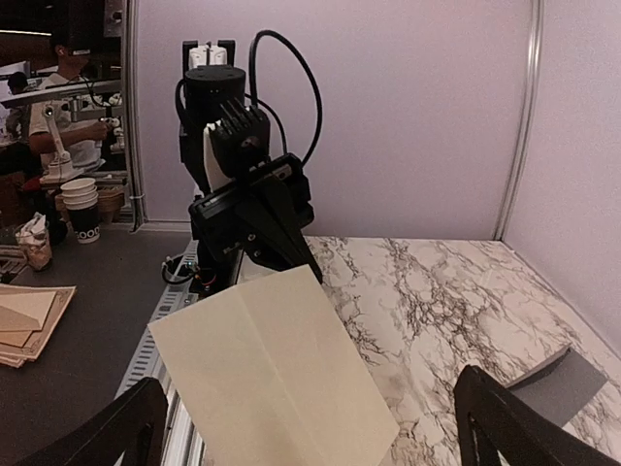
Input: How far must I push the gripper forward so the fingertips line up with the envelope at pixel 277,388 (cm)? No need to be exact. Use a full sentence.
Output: Projected onto the approach axis, the distance from the fingertips to the envelope at pixel 277,388 comes to 4 centimetres.
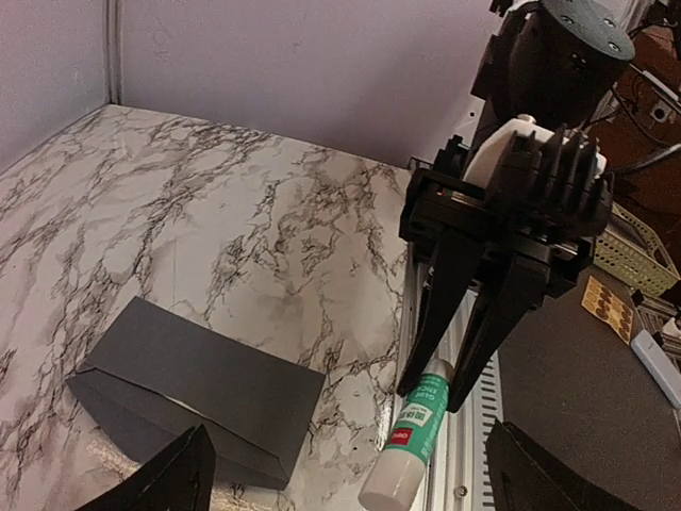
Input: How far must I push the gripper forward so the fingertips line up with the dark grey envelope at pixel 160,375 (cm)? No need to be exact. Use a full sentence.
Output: Projected onto the approach axis, the distance from the fingertips to the dark grey envelope at pixel 160,375 comes to 15 centimetres.
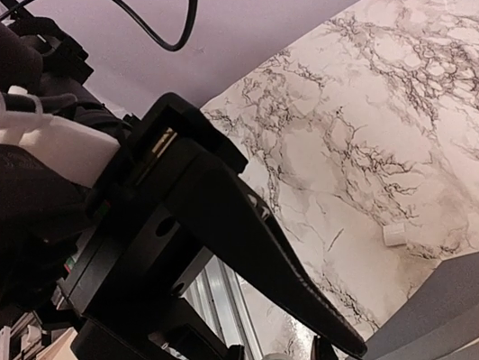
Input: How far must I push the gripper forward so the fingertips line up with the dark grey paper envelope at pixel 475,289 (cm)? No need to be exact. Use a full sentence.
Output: Projected onto the approach axis, the distance from the fingertips to the dark grey paper envelope at pixel 475,289 comes to 10 centimetres.
